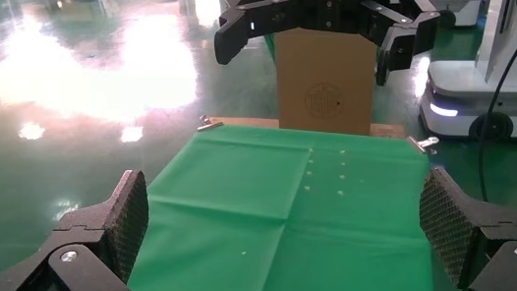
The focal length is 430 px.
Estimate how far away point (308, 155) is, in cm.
100.9
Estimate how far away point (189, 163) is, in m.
0.981
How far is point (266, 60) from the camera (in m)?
3.455
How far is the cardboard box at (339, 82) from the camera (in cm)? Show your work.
Actual size ≈ 36.0 cm
Edges: (277, 77), (374, 85)
Size in the image = √((374 − 277)² + (85 − 77)²) = 97 px
Distance = focal length × actual size ÷ size in the image = 430 × 36.0 ÷ 97 = 159.6 cm
